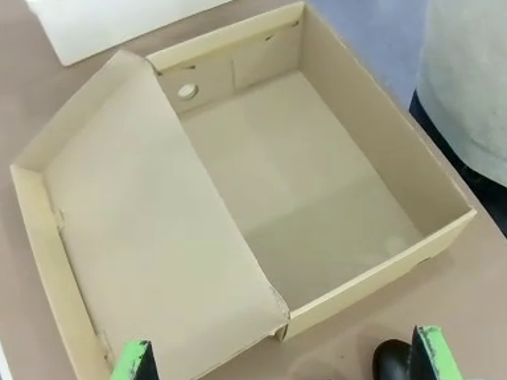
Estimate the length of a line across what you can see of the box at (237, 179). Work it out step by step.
Actual size ~ 42.1 cm
Endpoints: (40, 271), (397, 106)
Size in the image = sqrt((397 - 40)**2 + (271 - 106)**2) = 393 px
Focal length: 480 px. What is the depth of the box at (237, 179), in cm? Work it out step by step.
Distance from the camera = focal length * actual size / size in the image = 480 * 42.1 / 393 = 51.4 cm
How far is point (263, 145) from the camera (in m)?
0.574
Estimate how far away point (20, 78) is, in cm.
67.8
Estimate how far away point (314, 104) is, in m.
0.595
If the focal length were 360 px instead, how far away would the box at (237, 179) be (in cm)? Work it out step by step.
Distance from the camera = focal length * actual size / size in the image = 360 * 42.1 / 393 = 38.6 cm
